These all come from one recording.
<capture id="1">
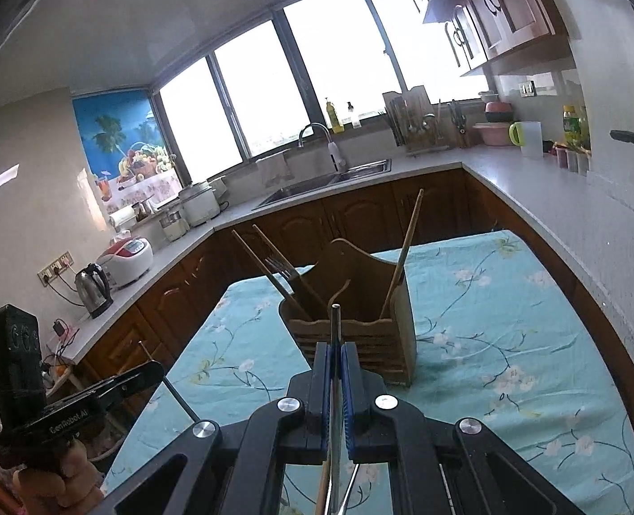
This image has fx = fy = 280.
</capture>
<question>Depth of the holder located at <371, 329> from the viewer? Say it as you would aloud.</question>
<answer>twenty-eight centimetres</answer>
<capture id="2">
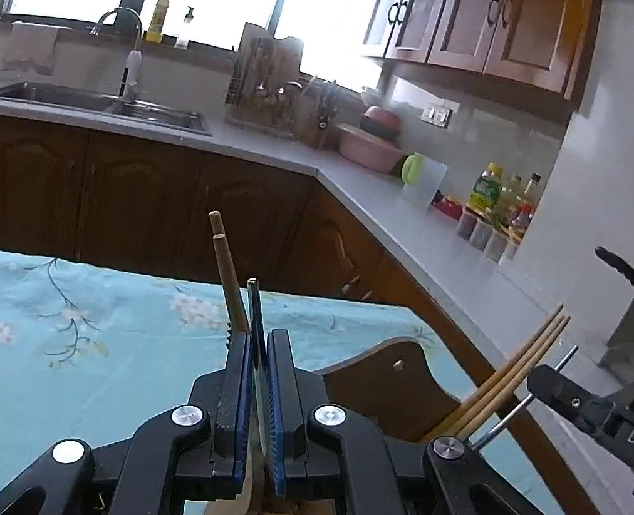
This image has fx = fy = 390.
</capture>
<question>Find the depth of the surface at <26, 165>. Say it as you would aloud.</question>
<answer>eighty-six centimetres</answer>
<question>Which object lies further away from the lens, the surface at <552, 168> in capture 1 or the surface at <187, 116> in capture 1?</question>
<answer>the surface at <187, 116> in capture 1</answer>
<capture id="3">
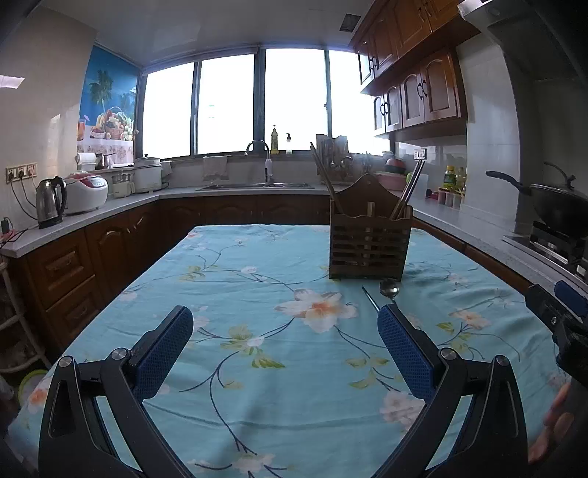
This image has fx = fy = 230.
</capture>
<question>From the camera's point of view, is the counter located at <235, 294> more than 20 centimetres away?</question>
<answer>yes</answer>
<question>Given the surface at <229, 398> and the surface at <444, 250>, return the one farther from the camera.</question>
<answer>the surface at <444, 250></answer>
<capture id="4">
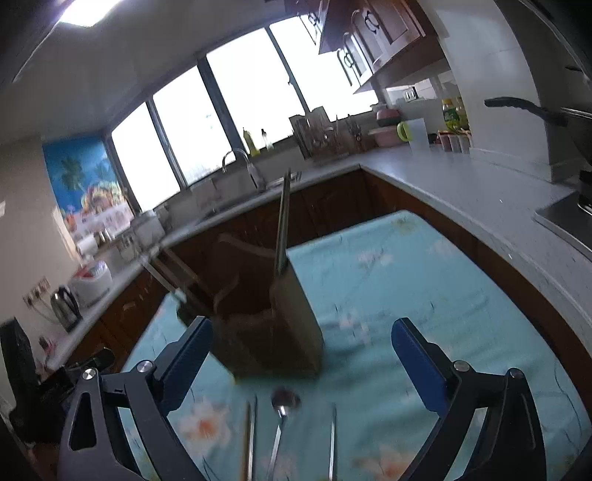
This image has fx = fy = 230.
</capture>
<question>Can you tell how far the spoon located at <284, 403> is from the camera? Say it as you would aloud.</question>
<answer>twenty-two centimetres</answer>
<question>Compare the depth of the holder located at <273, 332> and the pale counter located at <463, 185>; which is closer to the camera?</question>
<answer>the holder</answer>
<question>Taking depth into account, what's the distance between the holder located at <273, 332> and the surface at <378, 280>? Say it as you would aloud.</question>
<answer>twenty-one centimetres</answer>
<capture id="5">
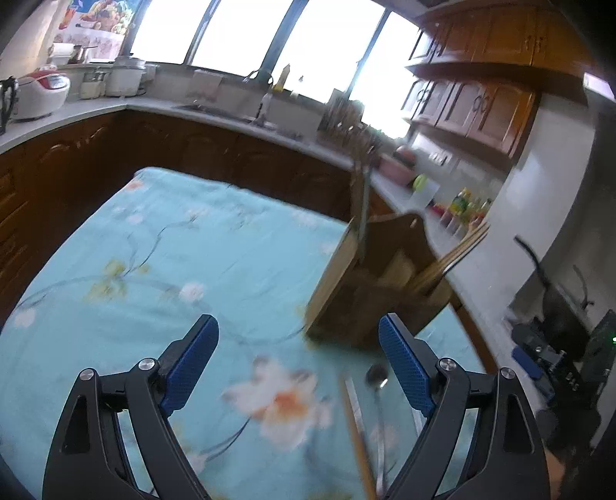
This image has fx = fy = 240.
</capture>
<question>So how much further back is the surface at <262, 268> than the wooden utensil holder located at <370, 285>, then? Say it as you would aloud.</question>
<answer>twelve centimetres</answer>
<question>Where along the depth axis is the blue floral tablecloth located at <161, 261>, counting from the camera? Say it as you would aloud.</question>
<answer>twenty-eight centimetres</answer>
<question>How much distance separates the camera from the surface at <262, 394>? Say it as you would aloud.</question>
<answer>twenty centimetres</answer>
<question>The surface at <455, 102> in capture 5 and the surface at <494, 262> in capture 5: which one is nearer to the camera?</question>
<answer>the surface at <494, 262> in capture 5</answer>
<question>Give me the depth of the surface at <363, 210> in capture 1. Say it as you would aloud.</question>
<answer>one hundred thirty-one centimetres</answer>
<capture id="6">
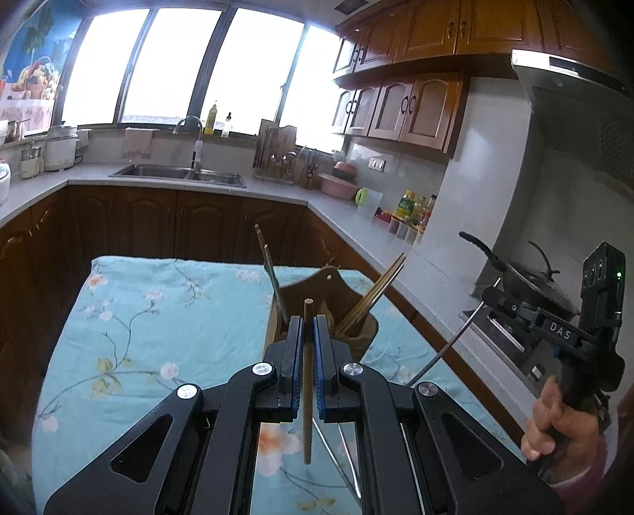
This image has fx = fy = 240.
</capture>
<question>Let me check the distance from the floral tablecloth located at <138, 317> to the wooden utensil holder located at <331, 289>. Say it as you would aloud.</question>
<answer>thirty-four centimetres</answer>
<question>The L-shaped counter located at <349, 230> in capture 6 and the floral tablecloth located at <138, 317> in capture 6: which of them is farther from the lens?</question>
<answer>the L-shaped counter</answer>
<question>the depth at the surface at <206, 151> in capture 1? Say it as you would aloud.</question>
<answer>two hundred twelve centimetres</answer>
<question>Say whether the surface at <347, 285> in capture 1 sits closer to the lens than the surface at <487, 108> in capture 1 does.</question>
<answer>yes</answer>
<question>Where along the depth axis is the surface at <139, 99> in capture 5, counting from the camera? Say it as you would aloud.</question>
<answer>one hundred two centimetres</answer>
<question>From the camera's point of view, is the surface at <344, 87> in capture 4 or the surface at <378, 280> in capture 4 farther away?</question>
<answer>the surface at <344, 87> in capture 4</answer>
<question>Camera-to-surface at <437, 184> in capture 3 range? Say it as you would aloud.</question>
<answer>one hundred twenty-eight centimetres</answer>
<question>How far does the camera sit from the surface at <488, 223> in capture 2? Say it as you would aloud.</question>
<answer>ninety-eight centimetres</answer>
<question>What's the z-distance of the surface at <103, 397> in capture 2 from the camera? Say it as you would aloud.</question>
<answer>twenty-eight centimetres</answer>
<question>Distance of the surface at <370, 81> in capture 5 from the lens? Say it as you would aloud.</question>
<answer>one hundred forty-six centimetres</answer>
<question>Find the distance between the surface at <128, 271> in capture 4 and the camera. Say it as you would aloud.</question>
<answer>one hundred twenty centimetres</answer>
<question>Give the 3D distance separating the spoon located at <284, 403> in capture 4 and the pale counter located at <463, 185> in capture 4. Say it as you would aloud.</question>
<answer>fifty-six centimetres</answer>
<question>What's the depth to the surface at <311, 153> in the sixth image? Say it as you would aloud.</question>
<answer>one hundred fifty-nine centimetres</answer>
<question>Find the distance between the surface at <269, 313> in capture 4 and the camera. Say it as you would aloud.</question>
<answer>twenty-one centimetres</answer>
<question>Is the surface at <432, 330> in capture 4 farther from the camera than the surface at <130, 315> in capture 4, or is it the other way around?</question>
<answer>the surface at <130, 315> in capture 4</answer>
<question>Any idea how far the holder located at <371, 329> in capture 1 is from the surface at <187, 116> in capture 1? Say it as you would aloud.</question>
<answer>two hundred forty-eight centimetres</answer>
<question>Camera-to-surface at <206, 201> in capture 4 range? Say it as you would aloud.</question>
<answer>one hundred seventy-five centimetres</answer>
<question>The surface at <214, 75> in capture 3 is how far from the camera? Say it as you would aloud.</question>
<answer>one hundred seventy-three centimetres</answer>
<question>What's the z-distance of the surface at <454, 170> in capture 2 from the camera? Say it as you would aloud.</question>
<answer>one hundred thirty-eight centimetres</answer>
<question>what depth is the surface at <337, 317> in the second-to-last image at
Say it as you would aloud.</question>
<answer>twenty-six centimetres</answer>
